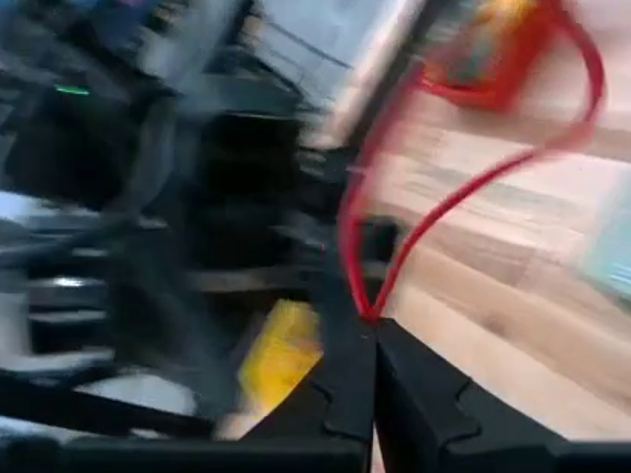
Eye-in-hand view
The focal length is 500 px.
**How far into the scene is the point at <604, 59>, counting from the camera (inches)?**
17.9 inches

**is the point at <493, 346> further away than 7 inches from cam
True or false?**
true

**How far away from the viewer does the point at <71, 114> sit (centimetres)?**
24.7 centimetres

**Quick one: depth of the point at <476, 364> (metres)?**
0.424 metres

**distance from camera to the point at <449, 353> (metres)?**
0.450 metres

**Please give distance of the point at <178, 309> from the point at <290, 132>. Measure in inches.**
3.7 inches

